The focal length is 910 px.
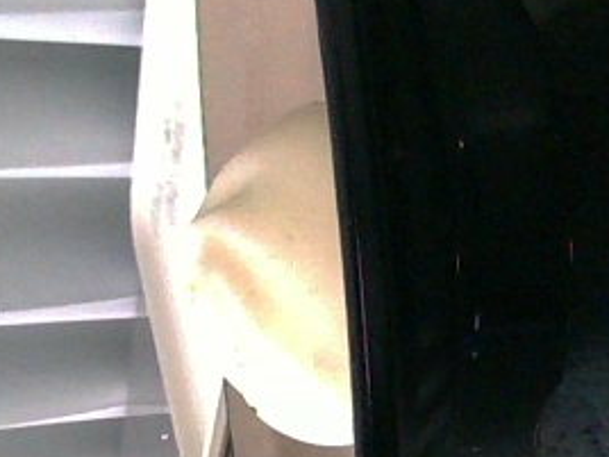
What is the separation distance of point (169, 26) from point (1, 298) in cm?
29.3

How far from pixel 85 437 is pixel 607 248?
0.806 m

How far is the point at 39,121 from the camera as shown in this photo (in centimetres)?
65.8

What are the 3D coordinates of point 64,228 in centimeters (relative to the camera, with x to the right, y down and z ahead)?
(-20.0, 0.1, 75.5)

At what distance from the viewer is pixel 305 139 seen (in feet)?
0.531

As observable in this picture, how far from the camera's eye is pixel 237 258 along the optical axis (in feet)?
0.533

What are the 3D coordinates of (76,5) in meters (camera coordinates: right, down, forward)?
(-0.145, -0.140, 0.588)

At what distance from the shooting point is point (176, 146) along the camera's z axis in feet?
1.936

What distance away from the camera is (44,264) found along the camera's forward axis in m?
0.748

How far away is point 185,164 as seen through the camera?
1.844 ft

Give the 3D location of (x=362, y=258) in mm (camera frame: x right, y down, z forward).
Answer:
(5, 3, 84)

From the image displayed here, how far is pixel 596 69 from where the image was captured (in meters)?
0.184

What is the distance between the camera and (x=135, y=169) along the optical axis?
0.680m

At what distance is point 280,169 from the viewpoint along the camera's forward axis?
0.162 m
